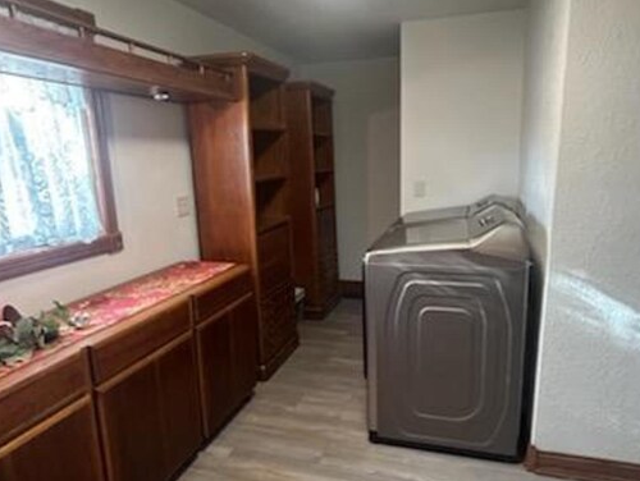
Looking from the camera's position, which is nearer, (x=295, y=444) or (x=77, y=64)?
(x=77, y=64)

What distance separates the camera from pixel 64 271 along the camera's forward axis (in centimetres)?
207

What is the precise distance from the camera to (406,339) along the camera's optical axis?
2.20m

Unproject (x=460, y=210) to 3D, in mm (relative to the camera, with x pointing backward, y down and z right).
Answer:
(-3129, -206, 965)

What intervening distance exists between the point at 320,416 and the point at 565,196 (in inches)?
68.7

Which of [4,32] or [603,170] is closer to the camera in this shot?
[4,32]

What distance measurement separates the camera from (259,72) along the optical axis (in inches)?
111

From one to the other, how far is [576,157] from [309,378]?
2112 millimetres

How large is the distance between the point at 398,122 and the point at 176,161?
2358 millimetres

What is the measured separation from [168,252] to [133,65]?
1.14 meters

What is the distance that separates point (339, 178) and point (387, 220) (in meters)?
0.64

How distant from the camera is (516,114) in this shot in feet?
10.3

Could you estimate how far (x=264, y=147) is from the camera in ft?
11.6

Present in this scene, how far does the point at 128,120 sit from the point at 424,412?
2091mm

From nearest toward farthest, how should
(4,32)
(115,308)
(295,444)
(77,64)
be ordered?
(4,32)
(77,64)
(115,308)
(295,444)

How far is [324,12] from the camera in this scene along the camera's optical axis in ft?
9.75

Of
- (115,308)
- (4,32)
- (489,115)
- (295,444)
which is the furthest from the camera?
(489,115)

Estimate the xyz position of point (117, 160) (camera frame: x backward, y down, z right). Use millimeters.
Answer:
(-2340, -399, -1008)

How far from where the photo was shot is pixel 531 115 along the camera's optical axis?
2642 millimetres

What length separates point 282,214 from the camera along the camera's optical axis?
3.58 meters

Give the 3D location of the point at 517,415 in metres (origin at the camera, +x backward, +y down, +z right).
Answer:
(-2.10, 0.81, 0.92)

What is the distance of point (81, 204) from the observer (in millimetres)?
2134
